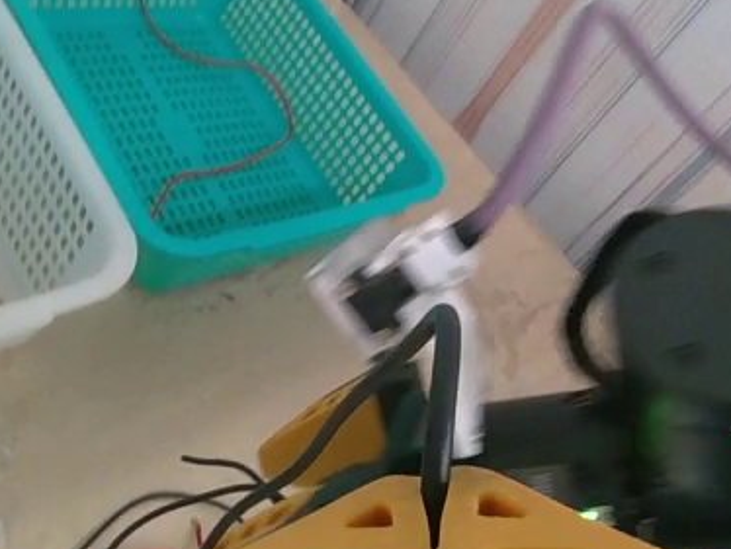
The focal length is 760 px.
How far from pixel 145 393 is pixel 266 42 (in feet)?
1.18

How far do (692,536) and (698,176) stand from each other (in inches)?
23.05

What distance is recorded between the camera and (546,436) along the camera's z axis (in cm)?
24.6

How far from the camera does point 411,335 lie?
23.8 centimetres

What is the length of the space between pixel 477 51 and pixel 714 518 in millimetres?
725

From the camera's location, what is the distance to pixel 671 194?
2.495ft

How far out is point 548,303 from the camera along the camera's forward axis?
0.74 metres

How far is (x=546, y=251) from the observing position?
78.6 cm

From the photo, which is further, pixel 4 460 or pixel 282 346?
pixel 282 346

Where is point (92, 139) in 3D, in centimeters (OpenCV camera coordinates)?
(-16.6, -8.3, 47.4)

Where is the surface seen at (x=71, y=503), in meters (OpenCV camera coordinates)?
(-0.167, 0.130, 0.455)

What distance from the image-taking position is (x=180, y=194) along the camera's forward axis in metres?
0.61

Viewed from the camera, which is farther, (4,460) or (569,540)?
(4,460)

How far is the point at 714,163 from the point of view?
73.2 centimetres

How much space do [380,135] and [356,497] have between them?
1.875ft

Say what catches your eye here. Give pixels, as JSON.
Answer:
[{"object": "black cable", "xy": [440, 389]}]

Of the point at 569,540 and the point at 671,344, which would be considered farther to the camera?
the point at 671,344

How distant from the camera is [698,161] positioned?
73.1cm
